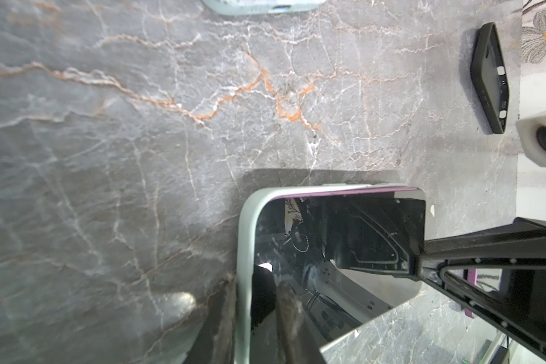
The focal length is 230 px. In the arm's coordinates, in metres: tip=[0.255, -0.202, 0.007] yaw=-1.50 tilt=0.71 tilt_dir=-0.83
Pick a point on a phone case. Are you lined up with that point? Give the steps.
Phone case: at (243, 241)
Spot straight below the gripper: (249, 293)
Error right in the picture ≈ -0.002 m
Error up in the picture ≈ 0.020 m
Picture right, in the arm's axes = (cos(yaw), sin(yaw)) = (cos(-1.50), sin(-1.50)) = (0.071, -0.997)
Picture up, in the arm's axes = (-sin(yaw), cos(yaw)) = (0.997, 0.071)
Move = error right * picture right + error up * picture up = -0.002 * (0.071, -0.997) + 0.020 * (0.997, 0.071) = (0.020, 0.003) m
Goal = tip + move = (0.255, -0.202) + (0.020, 0.003) = (0.275, -0.199) m
Distance to move = sqrt(0.020^2 + 0.003^2) = 0.02022 m
Lined up (within 0.02 m)? 0.02022 >= 0.02, so no
